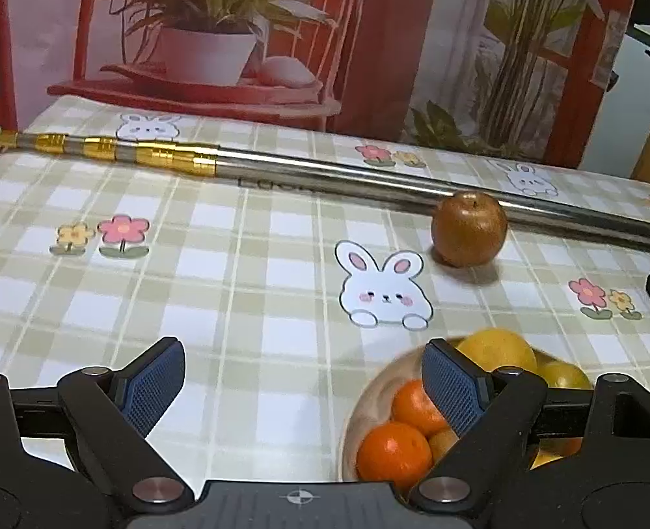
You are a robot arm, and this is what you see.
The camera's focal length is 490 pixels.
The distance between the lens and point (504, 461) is 7.0 cm.
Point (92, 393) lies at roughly 8.7 cm from the camera.
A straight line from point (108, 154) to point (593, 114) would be 82.9 cm long.
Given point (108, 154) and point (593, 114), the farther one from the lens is point (593, 114).
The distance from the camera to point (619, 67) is 92.6 cm.
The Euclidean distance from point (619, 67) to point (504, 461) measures 119.1 cm.
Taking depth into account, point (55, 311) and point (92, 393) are 23.9 cm apart.
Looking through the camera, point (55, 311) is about 28.6 cm away.
